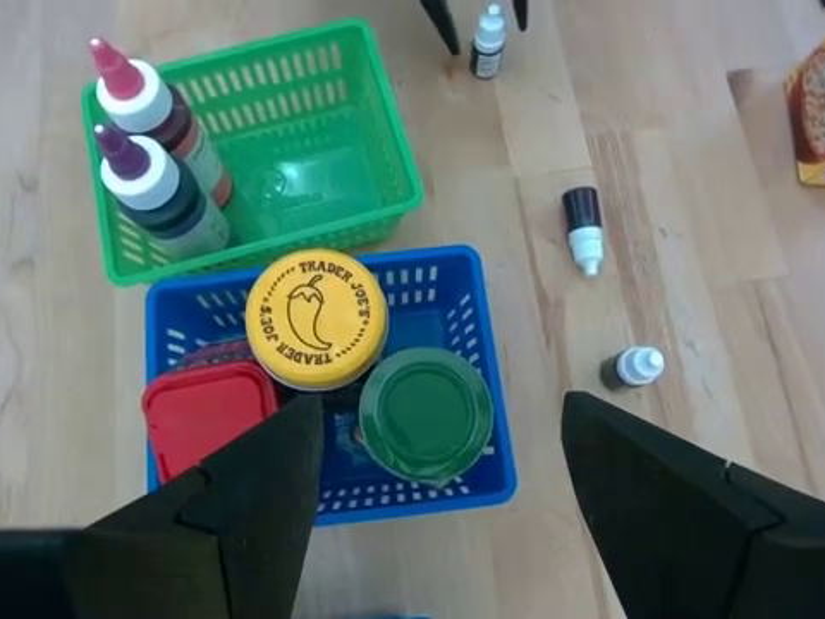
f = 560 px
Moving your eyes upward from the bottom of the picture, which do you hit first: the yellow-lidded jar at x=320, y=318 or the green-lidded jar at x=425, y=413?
the green-lidded jar

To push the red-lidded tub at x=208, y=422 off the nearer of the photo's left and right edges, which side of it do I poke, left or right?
right

